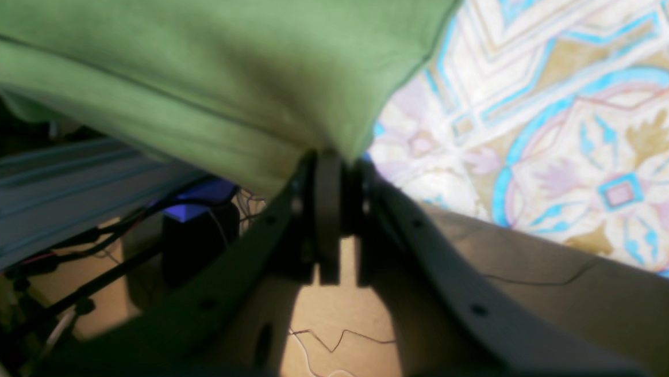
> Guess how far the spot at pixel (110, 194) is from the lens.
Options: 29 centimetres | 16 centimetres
29 centimetres
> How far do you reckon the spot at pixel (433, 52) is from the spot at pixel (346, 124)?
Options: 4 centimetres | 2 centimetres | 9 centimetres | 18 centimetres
4 centimetres
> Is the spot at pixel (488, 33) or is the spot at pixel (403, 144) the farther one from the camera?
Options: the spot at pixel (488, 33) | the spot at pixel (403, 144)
the spot at pixel (403, 144)
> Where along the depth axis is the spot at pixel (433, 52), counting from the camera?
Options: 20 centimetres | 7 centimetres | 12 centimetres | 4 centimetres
12 centimetres
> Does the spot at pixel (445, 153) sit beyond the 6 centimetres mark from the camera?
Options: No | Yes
Yes
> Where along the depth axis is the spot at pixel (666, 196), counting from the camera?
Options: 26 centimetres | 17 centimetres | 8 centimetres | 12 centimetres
12 centimetres
